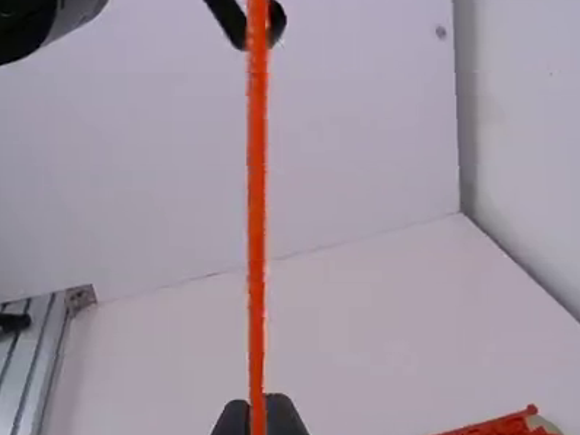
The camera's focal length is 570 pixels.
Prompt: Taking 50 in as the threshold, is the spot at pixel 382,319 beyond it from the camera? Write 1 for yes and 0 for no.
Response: 0

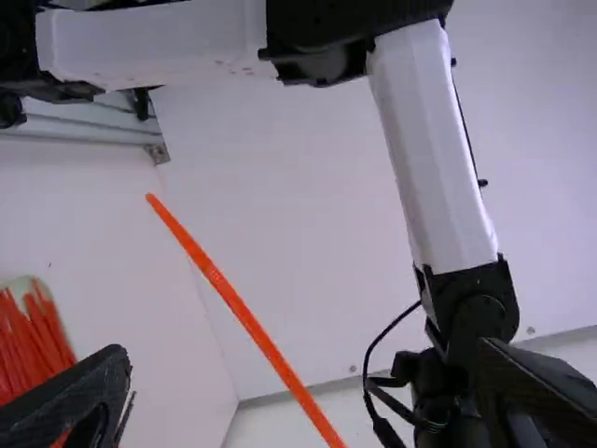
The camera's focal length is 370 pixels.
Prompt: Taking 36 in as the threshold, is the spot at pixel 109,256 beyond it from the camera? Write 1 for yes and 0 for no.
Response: 0

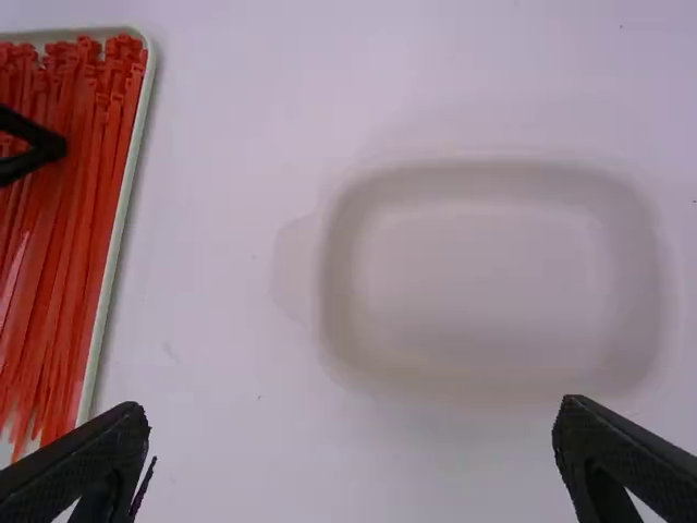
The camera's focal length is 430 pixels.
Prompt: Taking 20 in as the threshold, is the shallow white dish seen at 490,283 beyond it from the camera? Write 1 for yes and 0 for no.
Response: 0

